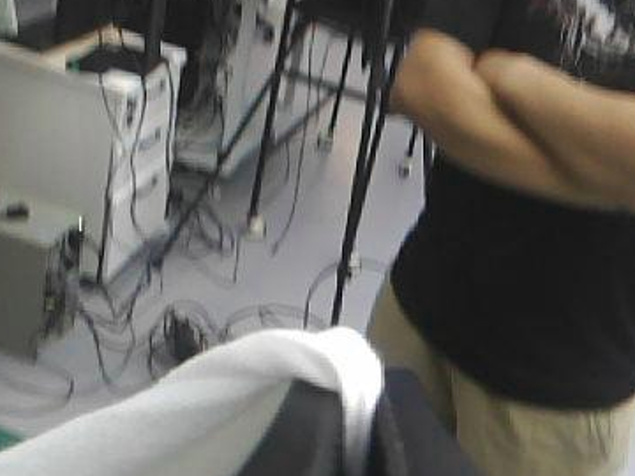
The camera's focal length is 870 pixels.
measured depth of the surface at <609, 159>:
0.74 meters
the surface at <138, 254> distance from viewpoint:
2.61 meters
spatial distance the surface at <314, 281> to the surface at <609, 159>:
2.04 meters
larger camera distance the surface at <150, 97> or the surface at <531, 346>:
the surface at <150, 97>
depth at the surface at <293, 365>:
0.11 meters
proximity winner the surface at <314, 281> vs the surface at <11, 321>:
the surface at <11, 321>
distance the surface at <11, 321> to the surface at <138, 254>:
0.51 meters
